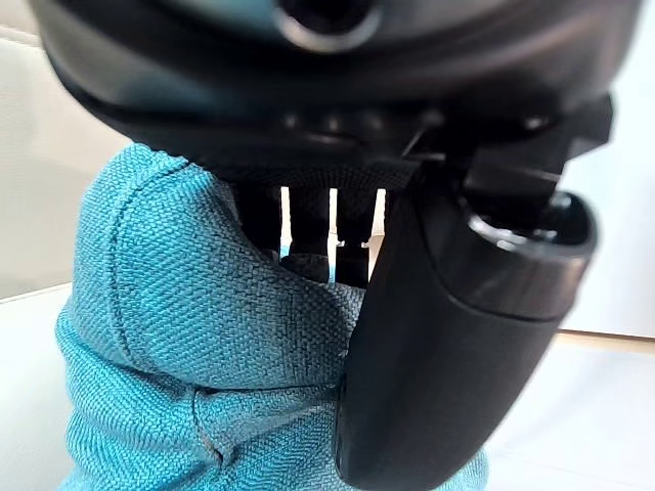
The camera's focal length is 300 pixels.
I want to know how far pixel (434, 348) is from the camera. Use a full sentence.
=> In camera coordinates, pixel (434, 348) has a depth of 53 millimetres.
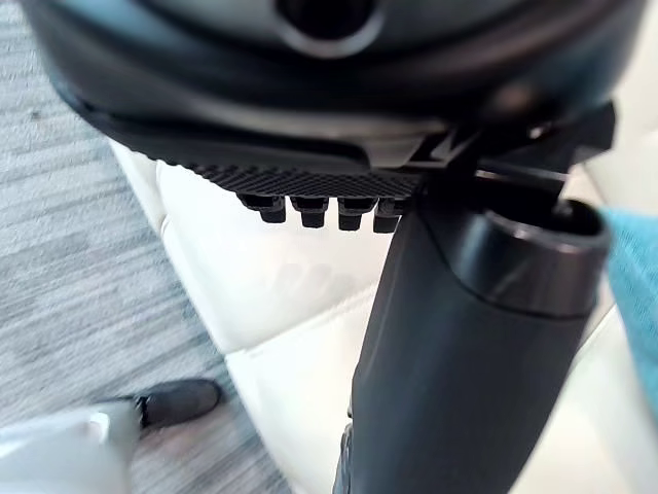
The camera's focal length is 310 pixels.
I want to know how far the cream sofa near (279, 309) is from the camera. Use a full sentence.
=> In camera coordinates, the cream sofa near (279, 309) has a depth of 241 millimetres.
